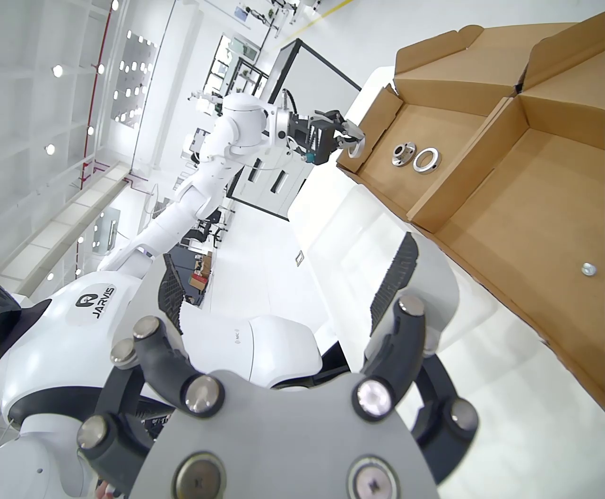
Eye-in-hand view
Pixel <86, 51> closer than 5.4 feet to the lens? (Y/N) N.
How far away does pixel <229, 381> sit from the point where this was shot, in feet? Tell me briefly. About 0.2 feet from the camera.
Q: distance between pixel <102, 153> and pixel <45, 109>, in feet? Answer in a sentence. It's about 6.8 feet.
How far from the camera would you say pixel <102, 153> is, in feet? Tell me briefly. 18.4 feet from the camera.
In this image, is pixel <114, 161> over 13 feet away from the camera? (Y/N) Y.
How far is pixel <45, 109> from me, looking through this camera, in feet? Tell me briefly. Approximately 11.8 feet.
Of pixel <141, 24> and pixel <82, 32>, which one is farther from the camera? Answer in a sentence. Pixel <141, 24> is further.
